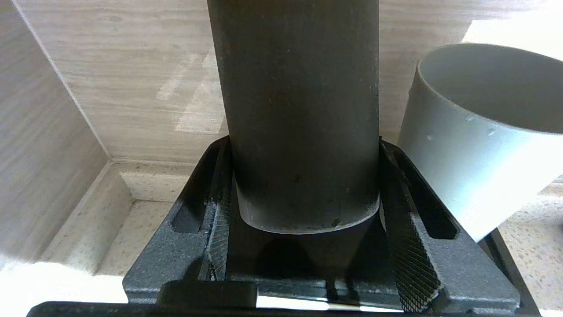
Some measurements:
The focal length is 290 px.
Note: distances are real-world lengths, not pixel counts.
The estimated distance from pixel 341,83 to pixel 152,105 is 6.9 inches.
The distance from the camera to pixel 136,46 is 7.5 inches.
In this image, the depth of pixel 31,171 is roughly 7.5 inches.
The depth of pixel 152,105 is 8.8 inches.
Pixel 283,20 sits 3.5 inches from the camera.
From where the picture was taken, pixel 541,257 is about 9.7 inches away.
